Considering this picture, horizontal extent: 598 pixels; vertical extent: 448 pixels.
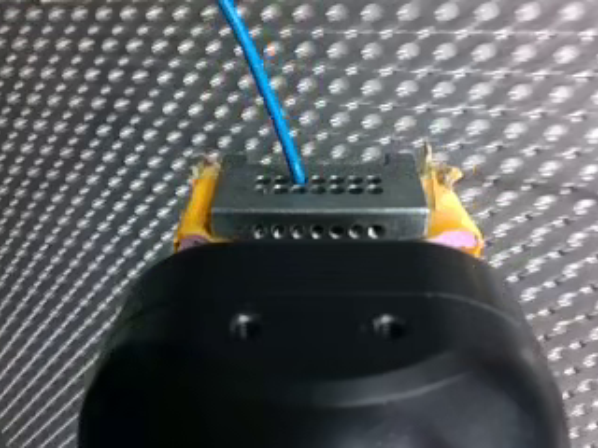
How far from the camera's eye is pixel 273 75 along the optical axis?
13.61 inches

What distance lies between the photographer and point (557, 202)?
12.38 inches

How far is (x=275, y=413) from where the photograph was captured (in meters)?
0.07

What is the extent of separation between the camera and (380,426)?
65 mm

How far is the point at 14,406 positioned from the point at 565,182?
605mm

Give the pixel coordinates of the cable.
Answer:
[266,84]

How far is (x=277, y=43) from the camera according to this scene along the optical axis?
1.101 ft

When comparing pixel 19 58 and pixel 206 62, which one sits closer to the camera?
pixel 206 62

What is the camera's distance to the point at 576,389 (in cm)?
35.8

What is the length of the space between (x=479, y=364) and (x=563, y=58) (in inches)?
10.21

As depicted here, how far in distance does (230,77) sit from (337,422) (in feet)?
1.04

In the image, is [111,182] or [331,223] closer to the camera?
[331,223]

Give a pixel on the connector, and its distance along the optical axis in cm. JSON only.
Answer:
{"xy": [320, 187], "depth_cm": 12.9}

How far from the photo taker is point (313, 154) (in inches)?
14.11

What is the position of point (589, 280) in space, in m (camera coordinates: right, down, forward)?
(0.169, 0.033, 0.326)

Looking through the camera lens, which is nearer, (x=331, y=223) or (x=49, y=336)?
(x=331, y=223)

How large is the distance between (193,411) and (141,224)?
0.39 meters

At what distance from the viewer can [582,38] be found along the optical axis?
0.911 feet

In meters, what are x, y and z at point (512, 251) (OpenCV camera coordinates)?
(0.128, 0.016, 0.335)
